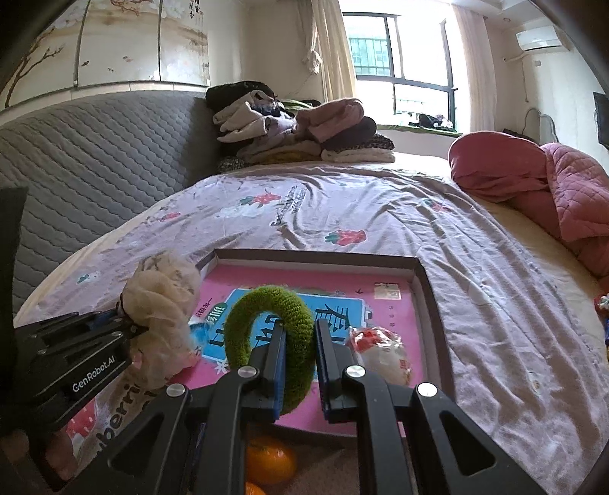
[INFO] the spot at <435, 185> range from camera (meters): 0.588
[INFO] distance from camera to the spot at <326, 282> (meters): 0.300
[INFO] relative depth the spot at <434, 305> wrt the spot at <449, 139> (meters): -1.867
